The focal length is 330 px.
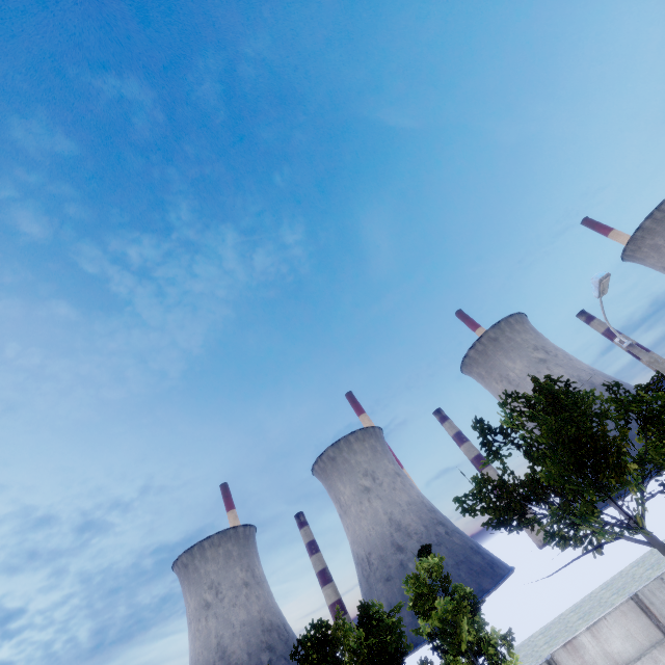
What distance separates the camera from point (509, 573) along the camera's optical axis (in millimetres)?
69438

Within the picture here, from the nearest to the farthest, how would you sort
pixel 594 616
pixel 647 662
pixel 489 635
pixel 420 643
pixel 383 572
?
pixel 647 662
pixel 489 635
pixel 594 616
pixel 420 643
pixel 383 572

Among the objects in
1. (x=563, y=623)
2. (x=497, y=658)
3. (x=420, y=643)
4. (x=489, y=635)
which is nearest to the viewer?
(x=497, y=658)

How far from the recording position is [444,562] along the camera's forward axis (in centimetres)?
6931

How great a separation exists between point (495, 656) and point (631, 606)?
22.5 feet

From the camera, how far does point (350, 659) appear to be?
45.4 ft

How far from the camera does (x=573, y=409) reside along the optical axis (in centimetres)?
1398

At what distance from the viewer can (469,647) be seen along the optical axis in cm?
1426

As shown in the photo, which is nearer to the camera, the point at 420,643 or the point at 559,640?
the point at 559,640

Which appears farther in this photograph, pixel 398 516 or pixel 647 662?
pixel 398 516

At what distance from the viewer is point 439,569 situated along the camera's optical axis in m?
15.0

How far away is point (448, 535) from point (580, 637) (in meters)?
78.8

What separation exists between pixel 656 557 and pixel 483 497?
22.2 m

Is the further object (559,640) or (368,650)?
(559,640)

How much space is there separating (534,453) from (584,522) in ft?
17.1

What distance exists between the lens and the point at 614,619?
9180 mm

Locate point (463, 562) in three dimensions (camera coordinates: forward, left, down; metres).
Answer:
(69.31, -27.40, 47.98)

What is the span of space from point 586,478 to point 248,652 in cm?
9929

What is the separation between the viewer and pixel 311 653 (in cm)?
1462

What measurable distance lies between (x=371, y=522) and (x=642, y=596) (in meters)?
80.4

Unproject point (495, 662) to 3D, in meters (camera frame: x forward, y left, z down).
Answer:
(12.98, -6.35, 12.88)

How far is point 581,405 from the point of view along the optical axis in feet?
44.4

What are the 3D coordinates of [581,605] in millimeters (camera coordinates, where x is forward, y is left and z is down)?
(26188, -19600, 21482)
